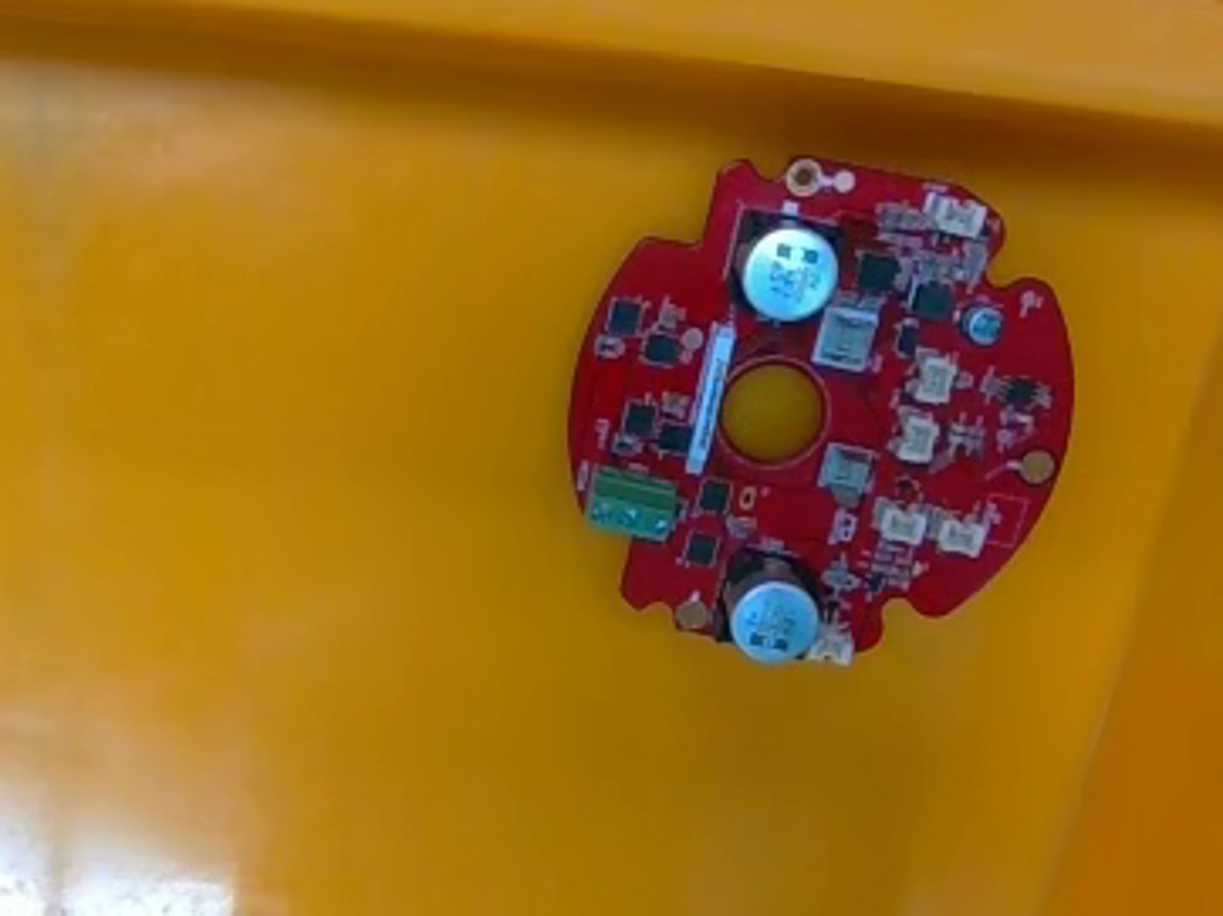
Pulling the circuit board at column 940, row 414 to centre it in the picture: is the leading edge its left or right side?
left

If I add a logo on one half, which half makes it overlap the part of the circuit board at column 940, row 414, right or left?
right

